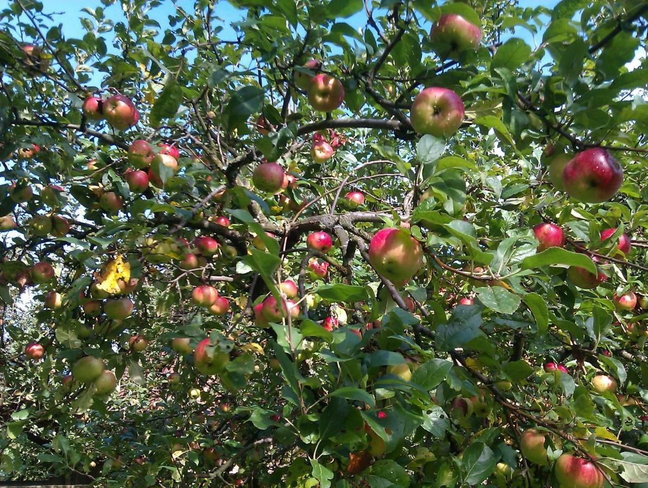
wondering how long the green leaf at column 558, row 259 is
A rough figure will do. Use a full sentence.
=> The maximum extent of the green leaf at column 558, row 259 is roughly 8 centimetres.
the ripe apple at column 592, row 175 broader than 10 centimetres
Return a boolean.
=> false
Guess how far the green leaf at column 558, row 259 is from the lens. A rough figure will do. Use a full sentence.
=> In this image, the depth of the green leaf at column 558, row 259 is roughly 62 centimetres.
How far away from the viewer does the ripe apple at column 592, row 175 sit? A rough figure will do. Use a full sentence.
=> The z-distance from the camera to the ripe apple at column 592, row 175 is 72 centimetres.
